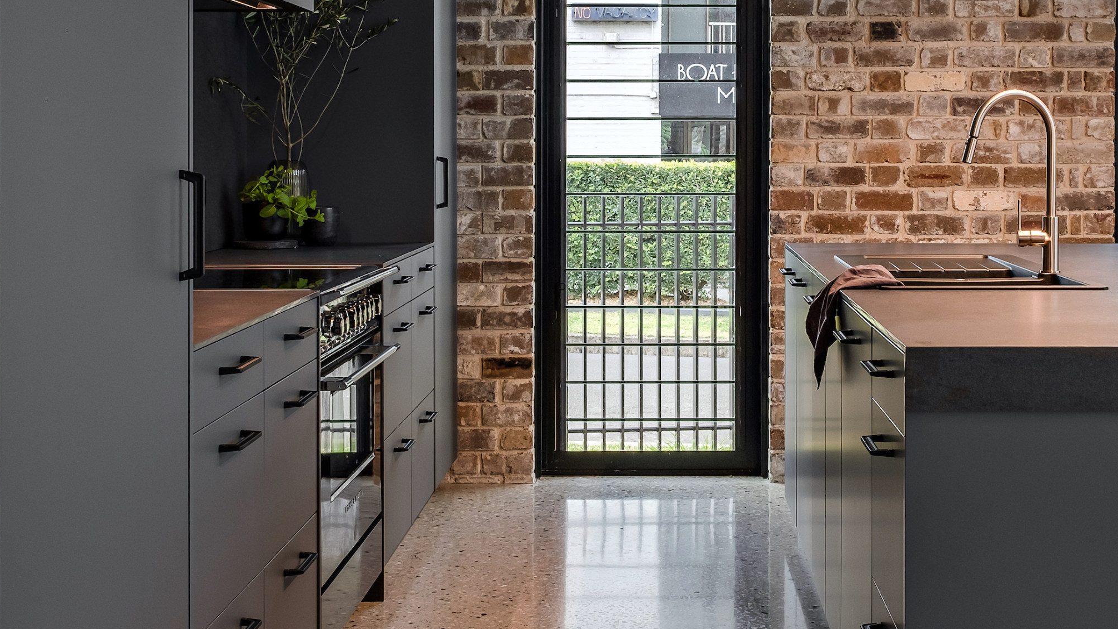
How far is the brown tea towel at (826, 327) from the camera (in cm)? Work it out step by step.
Opposite edges: (898, 281), (815, 382)
Actual size ~ 26.0 cm
Size in pixels = sqrt((898 - 815)**2 + (382 - 281)**2) = 131 px
Focal length ~ 1350 px
Distance from the camera = focal length * actual size / size in pixels = 1350 * 26.0 / 131 = 267.9 cm
